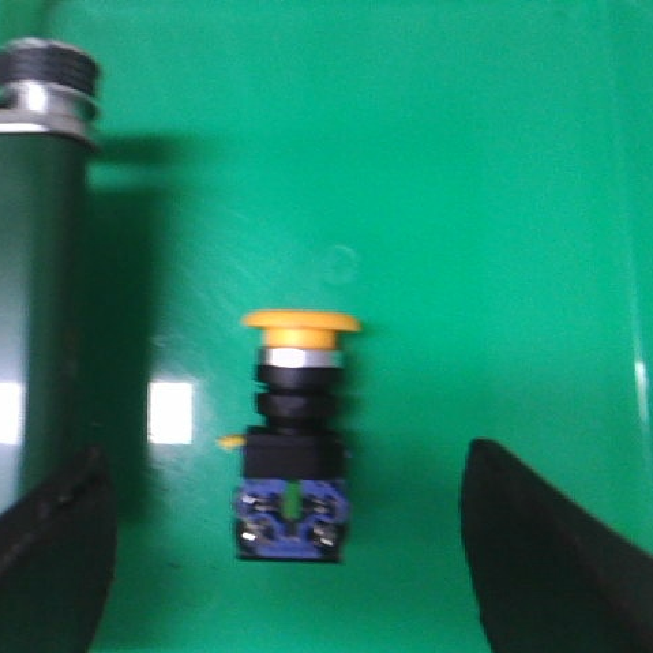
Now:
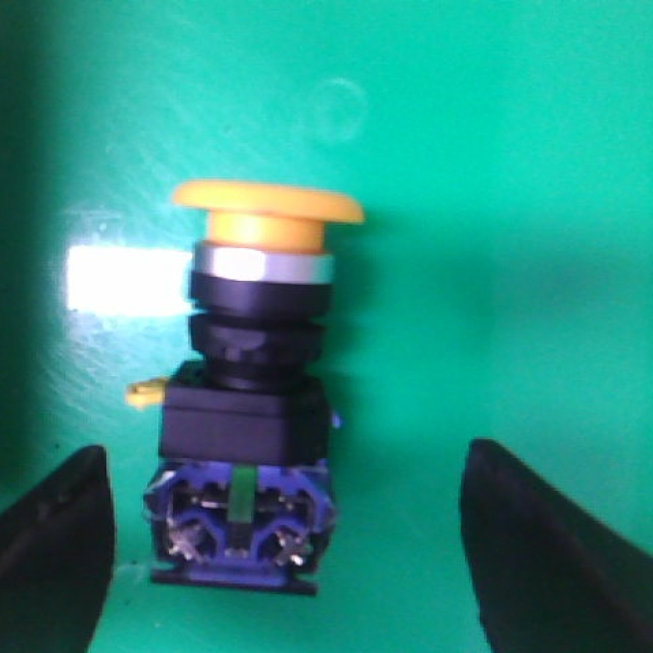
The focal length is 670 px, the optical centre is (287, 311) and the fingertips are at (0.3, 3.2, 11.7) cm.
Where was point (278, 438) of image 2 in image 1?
[314, 461]
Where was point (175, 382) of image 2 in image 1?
[246, 433]
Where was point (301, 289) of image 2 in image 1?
[326, 371]
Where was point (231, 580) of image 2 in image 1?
[286, 555]
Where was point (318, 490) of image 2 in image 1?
[340, 495]
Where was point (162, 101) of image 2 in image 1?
[231, 265]
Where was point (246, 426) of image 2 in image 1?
[293, 455]
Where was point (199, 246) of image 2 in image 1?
[261, 349]
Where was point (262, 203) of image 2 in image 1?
[298, 321]
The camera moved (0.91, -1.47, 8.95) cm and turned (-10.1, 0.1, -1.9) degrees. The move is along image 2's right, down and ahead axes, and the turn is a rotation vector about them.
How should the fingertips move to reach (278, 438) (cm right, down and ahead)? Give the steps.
Match in image 1: (314, 461)
Lens distortion: small
Without the rotation = (314, 461) rotated by (10.1, -0.1, 1.9) degrees = (309, 341)
Disparity in y = 341 - 438 = -97 px
Pixels from centre = 341 - 311 = 30 px
Depth = (focal length × move down - pixels from centre × move ahead) / disparity = (670 × (-1.47) - 30 × 8.95) / (-97) = (-984.9 - 268.5) / (-97) = -1253.4 / (-97) = 12.9 cm
Right of the camera = (x - centre x) × depth / focal length = (278 - 287) × 12.9 / 670 = -0.2 cm
Down from the camera = (y - centre y) × depth / focal length = (438 - 311) × 12.9 / 670 = 2.4 cm
From the fingertips = (right, down, depth) - fingertips = (-0.2, 2.4, 12.9) - (0.3, 3.2, 11.7) = (-0.5, -0.8, 1.2) cm
Between the fingers? maybe
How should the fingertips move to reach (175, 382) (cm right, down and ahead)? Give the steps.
Match in image 1: (246, 433)
Lens distortion: small
Without the rotation = (246, 433) rotated by (10.1, -0.1, 1.9) degrees = (243, 312)
Disparity in y = 312 - 382 = -70 px
Pixels from centre = 312 - 311 = 1 px
Depth = (focal length × move down - pixels from centre × move ahead) / disparity = (670 × (-1.47) - 1 × 8.95) / (-70) = (-984.9 - 8.95) / (-70) = -993.85 / (-70) = 14.2 cm
Right of the camera = (x - centre x) × depth / focal length = (175 - 287) × 14.2 / 670 = -2.4 cm
Down from the camera = (y - centre y) × depth / focal length = (382 - 311) × 14.2 / 670 = 1.5 cm
From the fingertips = (right, down, depth) - fingertips = (-2.4, 1.5, 14.2) - (0.3, 3.2, 11.7) = (-2.7, -1.7, 2.5) cm
Between the fingers? no
